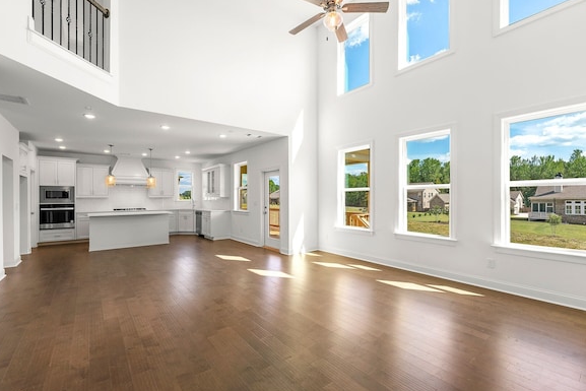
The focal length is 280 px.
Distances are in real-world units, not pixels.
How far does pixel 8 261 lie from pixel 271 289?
5228mm

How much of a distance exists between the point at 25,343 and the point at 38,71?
275cm

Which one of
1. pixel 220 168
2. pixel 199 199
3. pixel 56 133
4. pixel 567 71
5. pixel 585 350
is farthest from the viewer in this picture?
pixel 199 199

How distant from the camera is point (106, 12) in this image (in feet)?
13.3

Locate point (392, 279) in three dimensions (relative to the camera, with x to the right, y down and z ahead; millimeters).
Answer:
(1565, 1324, 4346)

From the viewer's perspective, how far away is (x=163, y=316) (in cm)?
307

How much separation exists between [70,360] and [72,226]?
24.9 ft

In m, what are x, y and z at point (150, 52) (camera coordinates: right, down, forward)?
(-2.27, -2.29, 4.51)

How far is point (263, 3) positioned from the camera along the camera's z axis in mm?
5681

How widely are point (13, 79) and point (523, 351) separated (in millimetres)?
5909

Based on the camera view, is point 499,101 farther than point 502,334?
Yes

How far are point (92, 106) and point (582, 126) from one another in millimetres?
6540

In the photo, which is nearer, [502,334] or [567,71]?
[502,334]

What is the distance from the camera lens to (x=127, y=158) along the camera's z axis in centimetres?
905

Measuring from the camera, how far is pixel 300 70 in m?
6.40

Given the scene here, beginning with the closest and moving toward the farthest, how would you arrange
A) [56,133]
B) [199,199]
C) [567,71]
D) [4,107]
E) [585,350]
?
[585,350], [567,71], [4,107], [56,133], [199,199]

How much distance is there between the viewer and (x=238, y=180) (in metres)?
8.80

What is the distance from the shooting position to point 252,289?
155 inches

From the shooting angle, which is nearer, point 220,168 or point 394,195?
point 394,195

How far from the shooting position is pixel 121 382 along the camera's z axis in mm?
1955

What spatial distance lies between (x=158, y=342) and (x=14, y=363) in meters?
1.03

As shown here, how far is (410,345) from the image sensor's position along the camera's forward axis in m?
2.42

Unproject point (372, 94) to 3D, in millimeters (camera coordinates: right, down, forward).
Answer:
(1553, -1963, 5445)
